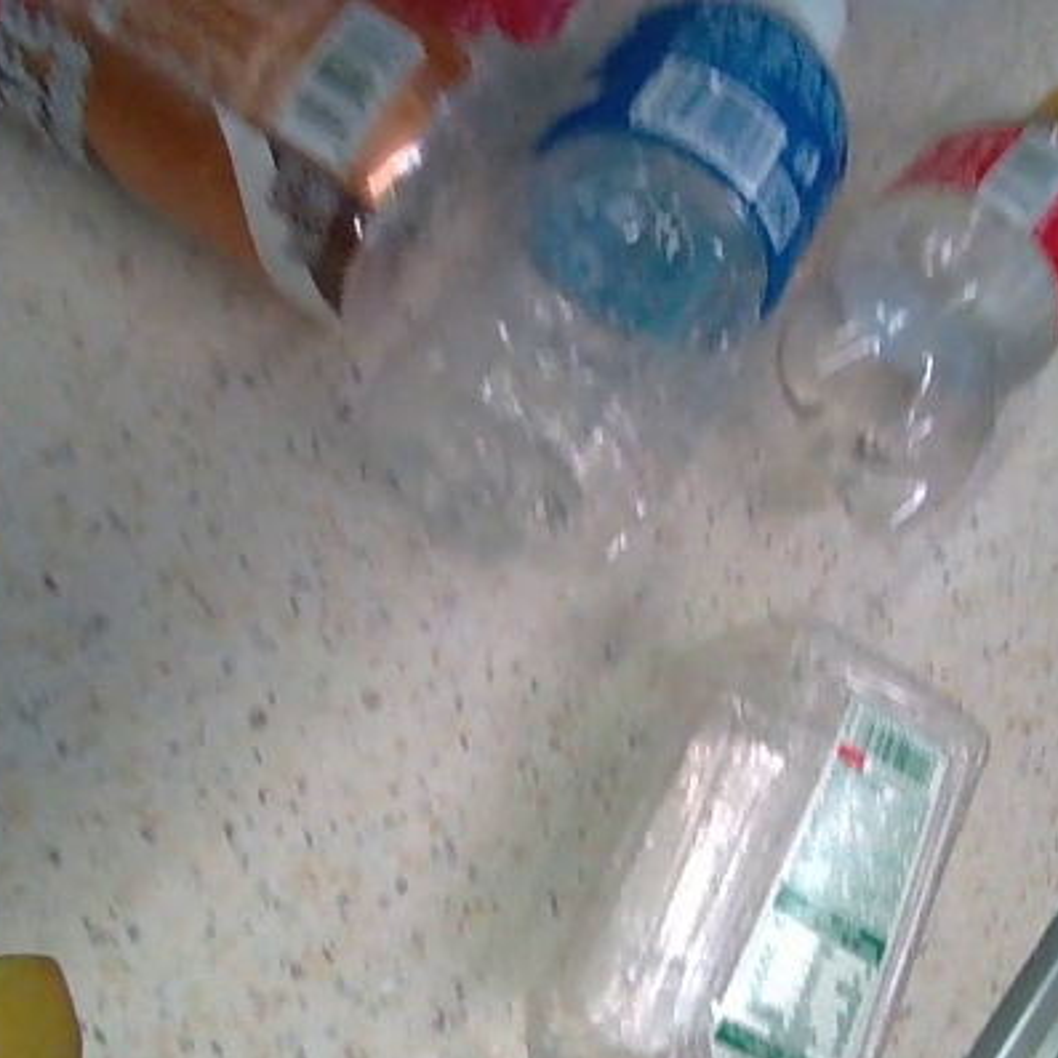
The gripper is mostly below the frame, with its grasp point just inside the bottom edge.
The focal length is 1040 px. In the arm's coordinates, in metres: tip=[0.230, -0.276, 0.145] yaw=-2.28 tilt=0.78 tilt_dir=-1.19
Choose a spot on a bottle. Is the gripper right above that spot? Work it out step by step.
Bottle: pixel (707, 1024)
Spot straight below the gripper: (305, 922)
Error right in the picture ≈ 0.060 m
Error up in the picture ≈ -0.014 m
Picture right, in the arm's axes = (cos(yaw), sin(yaw)) = (cos(-2.28), sin(-2.28)) = (-0.651, -0.759)
Picture up, in the arm's axes = (-sin(yaw), cos(yaw)) = (0.759, -0.651)
Move = error right × picture right + error up × picture up = 0.060 × (-0.651, -0.759) + (-0.014) × (0.759, -0.651) = (-0.050, -0.036) m
New position = tip + move = (0.230, -0.276) + (-0.050, -0.036) = (0.180, -0.312) m
Distance to move = √((-0.050)² + (-0.036)²) = 0.062 m
Lined up (within 0.02 m)? 0.062 ≥ 0.02, so no
